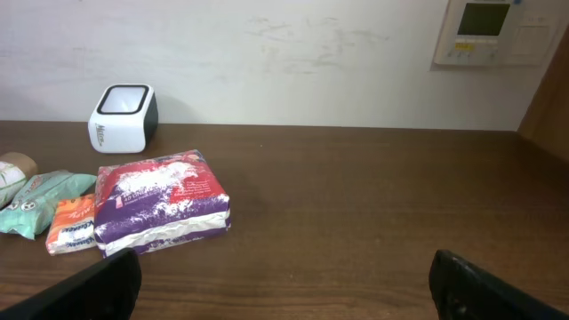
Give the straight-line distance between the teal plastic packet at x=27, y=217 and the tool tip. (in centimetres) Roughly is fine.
34
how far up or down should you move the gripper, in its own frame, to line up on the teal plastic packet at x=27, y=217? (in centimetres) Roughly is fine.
down 11
